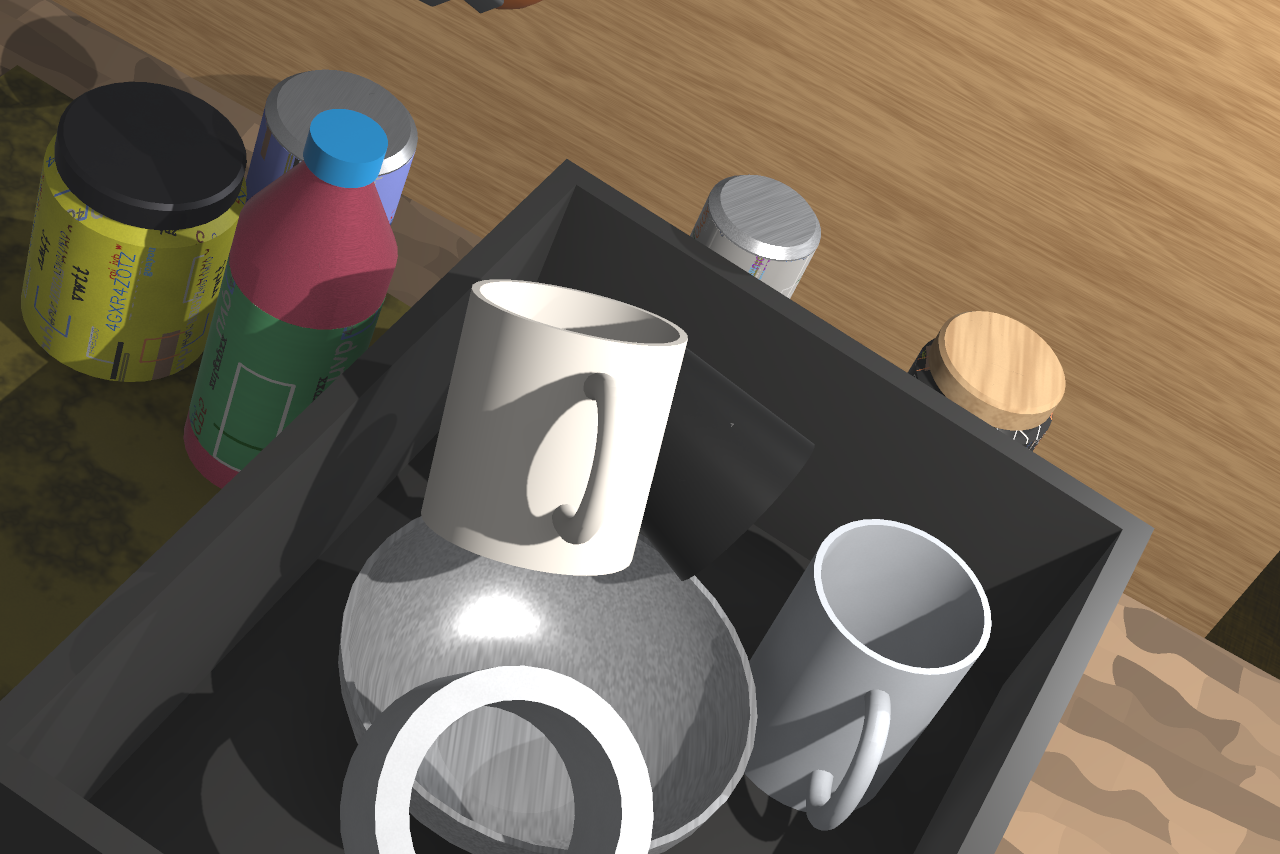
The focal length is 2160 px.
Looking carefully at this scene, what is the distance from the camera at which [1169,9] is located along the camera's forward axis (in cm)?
122.9

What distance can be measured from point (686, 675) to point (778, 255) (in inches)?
7.34

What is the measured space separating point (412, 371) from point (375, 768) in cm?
20.0

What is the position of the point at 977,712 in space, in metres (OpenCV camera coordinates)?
(0.152, 0.129, 0.974)

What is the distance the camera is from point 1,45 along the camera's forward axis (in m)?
1.060

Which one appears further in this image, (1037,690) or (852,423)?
(852,423)

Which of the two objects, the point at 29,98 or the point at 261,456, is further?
the point at 29,98

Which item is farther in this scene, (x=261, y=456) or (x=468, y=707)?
(x=261, y=456)

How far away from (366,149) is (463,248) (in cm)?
25.6

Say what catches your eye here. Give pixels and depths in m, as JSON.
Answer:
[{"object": "bowl", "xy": [569, 630], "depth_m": 0.912}, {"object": "mug", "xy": [851, 684], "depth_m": 0.846}]

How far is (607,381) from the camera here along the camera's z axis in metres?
0.750

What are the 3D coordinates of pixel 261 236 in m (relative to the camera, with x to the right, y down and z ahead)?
(-0.146, -0.074, 0.834)

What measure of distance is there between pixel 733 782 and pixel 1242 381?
65.3 centimetres

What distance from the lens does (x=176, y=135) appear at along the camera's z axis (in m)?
0.896

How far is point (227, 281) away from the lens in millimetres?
860

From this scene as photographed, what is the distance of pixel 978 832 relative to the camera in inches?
30.56

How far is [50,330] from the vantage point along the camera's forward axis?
3.029 feet

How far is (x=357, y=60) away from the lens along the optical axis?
1.478m
